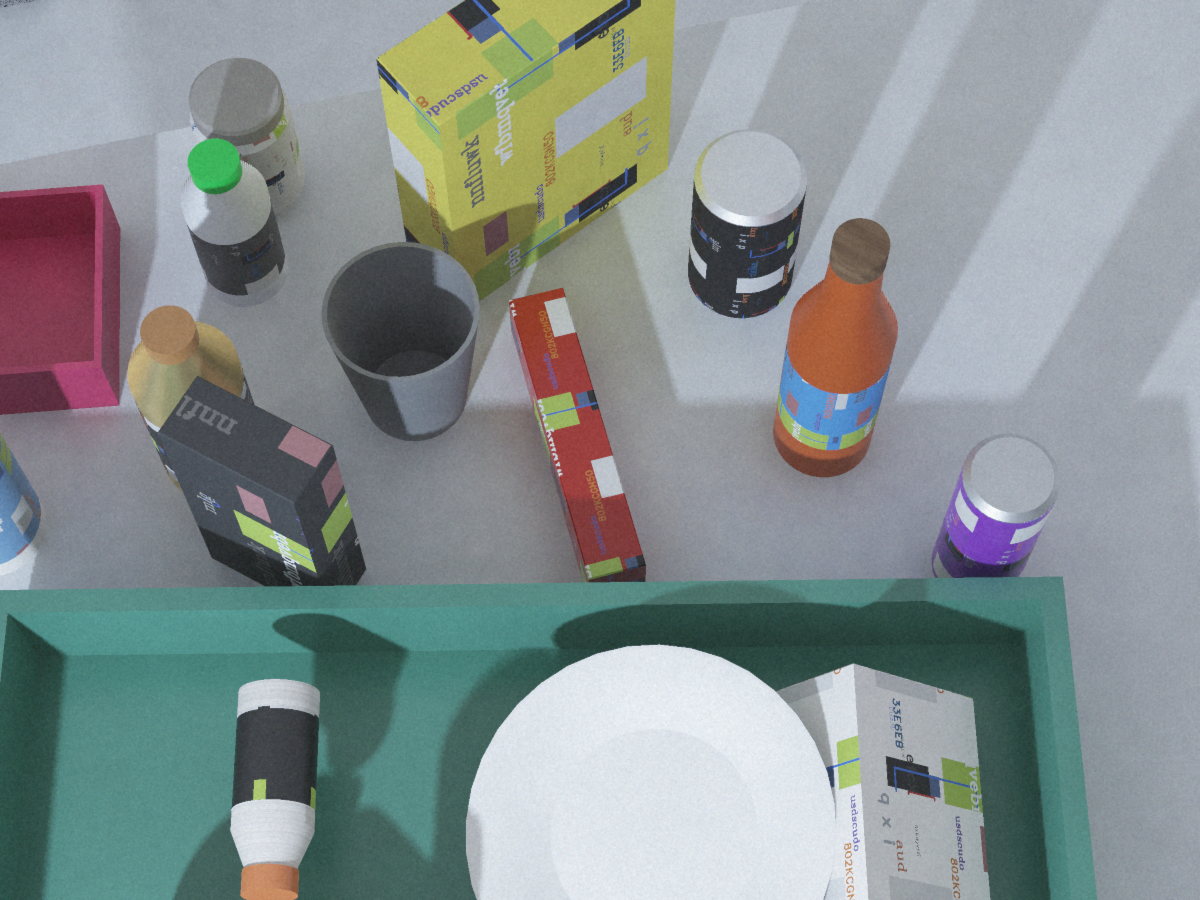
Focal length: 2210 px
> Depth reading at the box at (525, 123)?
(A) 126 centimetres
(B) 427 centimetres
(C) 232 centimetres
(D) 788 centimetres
(A)
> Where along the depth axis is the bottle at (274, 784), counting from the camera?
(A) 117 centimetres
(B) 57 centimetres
(A)
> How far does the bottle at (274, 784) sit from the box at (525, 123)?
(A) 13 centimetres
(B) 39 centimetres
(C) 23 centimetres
(B)
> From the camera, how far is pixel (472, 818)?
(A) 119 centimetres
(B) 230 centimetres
(A)
